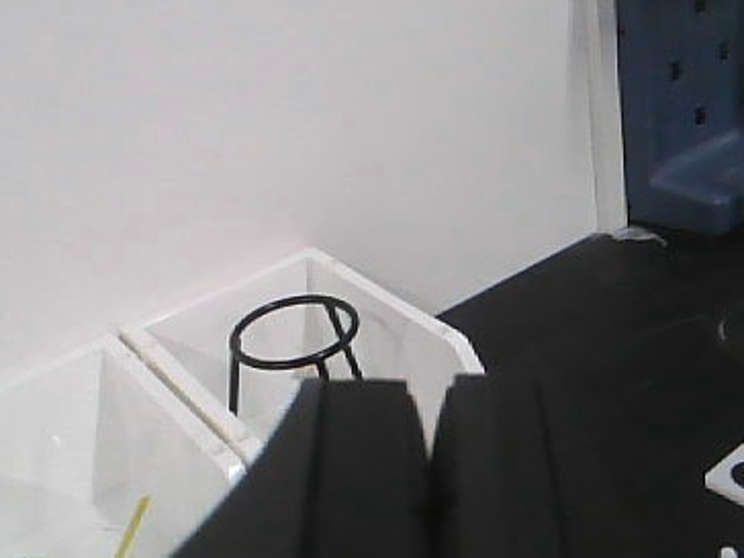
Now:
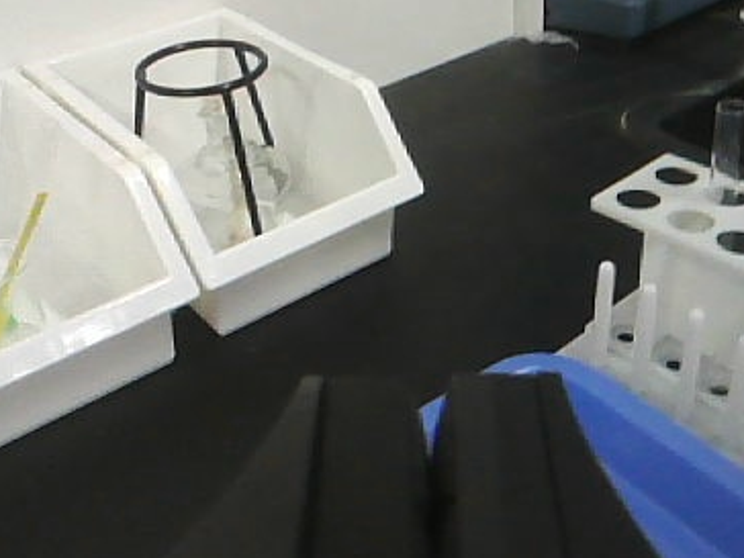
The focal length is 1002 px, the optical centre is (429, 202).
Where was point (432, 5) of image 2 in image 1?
[514, 214]
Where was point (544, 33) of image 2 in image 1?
[629, 229]
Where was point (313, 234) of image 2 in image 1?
hidden
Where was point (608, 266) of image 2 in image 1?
[729, 552]
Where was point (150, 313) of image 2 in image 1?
out of view
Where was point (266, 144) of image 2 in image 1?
hidden
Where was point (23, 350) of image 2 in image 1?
out of view
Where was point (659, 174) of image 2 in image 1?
out of view
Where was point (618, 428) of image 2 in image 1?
out of view
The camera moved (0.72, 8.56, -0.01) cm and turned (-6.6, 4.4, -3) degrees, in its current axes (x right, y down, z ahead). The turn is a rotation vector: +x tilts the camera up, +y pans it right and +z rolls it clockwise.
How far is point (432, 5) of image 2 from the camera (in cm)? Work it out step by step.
In image 1: (514, 214)
Lens distortion: small
Without the rotation = (514, 214) rotated by (6.6, -4.4, 3) degrees = (439, 101)
Shift in y = 101 − 5 = 96 px
Pixels from centre = 101 − 202 = -101 px
Depth = (focal length × move down − pixels from centre × move ahead) ÷ shift = (1002 × 8.56 − (-101) × (-0.01)) ÷ 96 = (8577.12 − 1.01) ÷ 96 = 8576.11 ÷ 96 = 89.3 cm
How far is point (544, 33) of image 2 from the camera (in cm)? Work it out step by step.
In image 1: (629, 229)
Lens distortion: small
Without the rotation = (629, 229) rotated by (6.6, -4.4, 3) degrees = (552, 122)
Shift in y = 122 − 33 = 89 px
Pixels from centre = 122 − 202 = -80 px
Depth = (focal length × move down − pixels from centre × move ahead) ÷ shift = (1002 × 8.56 − (-80) × (-0.01)) ÷ 89 = (8577.12 − 0.8) ÷ 89 = 8576.32 ÷ 89 = 96.4 cm
